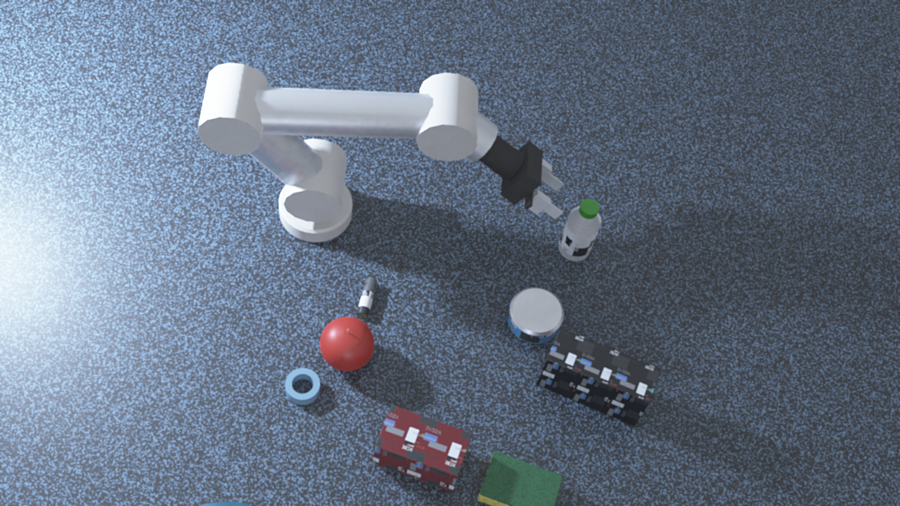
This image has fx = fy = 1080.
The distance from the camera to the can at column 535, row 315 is 1.7 m.
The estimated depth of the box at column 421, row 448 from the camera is 1.5 m.
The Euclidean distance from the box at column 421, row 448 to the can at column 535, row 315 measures 0.3 m.
